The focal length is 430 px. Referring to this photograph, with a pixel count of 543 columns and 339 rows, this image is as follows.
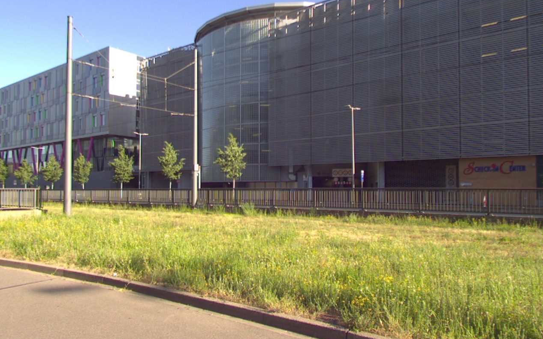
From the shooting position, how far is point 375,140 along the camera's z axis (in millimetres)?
47957

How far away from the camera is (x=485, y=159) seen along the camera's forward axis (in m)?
41.9

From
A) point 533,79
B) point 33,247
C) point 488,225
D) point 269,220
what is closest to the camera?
point 33,247

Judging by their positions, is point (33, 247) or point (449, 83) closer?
point (33, 247)

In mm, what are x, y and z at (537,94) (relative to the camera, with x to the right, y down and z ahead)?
(22507, -6275, 39310)

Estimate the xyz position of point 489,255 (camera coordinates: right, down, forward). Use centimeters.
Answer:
(414, 161, 867)

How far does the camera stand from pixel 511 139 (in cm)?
4052

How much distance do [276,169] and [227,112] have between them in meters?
10.5

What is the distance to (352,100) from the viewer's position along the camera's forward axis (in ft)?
161

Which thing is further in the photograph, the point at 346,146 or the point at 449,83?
the point at 346,146

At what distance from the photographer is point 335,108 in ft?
169

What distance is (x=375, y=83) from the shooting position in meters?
47.6

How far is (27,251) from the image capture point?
829 cm

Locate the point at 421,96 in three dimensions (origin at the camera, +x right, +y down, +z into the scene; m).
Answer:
(14.81, -7.11, 44.76)

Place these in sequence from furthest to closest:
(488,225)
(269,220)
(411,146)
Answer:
(411,146) > (269,220) > (488,225)

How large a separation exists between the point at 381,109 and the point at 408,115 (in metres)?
3.53

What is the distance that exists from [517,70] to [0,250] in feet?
141

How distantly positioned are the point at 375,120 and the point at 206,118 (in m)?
25.1

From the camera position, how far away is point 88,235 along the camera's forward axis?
11.5 meters

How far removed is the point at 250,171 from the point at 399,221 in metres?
39.7

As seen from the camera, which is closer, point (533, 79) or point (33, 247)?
point (33, 247)

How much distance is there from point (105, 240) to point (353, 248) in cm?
572

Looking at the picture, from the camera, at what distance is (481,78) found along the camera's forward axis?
41.8 m
